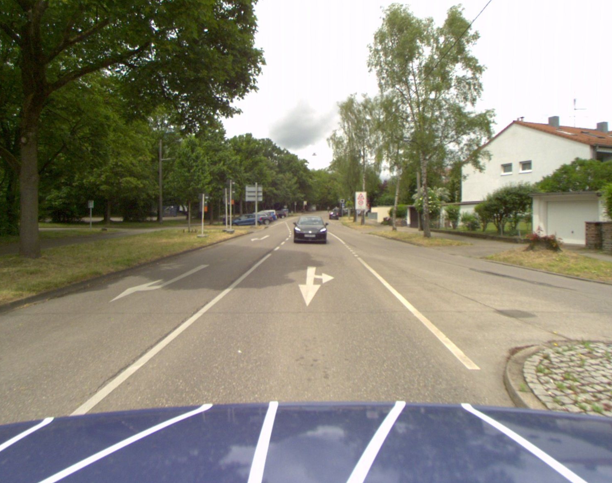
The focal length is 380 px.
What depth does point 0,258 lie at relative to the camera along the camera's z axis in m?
12.1

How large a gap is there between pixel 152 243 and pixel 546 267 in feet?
52.8

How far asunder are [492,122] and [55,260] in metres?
20.4

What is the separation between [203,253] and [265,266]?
4.87m

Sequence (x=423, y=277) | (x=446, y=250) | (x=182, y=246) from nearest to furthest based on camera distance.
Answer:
(x=423, y=277), (x=182, y=246), (x=446, y=250)

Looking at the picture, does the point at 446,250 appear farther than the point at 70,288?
Yes

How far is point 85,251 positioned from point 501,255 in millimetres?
15515

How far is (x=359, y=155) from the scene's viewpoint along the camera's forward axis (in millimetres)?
43499

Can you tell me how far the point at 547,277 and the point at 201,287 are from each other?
9.64 m

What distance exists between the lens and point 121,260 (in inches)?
462

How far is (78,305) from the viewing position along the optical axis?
7.11 metres

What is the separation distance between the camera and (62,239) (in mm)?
20187

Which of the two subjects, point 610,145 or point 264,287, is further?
point 610,145

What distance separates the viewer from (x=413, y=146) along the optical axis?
2406 cm

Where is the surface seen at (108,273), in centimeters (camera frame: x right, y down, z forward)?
(-530, 84, 964)

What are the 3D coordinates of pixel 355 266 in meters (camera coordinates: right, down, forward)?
(1.50, 0.77, 12.24)

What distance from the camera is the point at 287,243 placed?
20264mm

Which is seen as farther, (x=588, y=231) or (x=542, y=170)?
(x=542, y=170)

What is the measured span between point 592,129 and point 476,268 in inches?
1460

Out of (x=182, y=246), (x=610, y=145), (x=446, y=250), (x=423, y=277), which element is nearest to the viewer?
(x=423, y=277)

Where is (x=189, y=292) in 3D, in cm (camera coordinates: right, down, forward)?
(-265, 113, 833)

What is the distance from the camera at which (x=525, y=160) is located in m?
35.3

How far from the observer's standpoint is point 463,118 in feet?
66.0
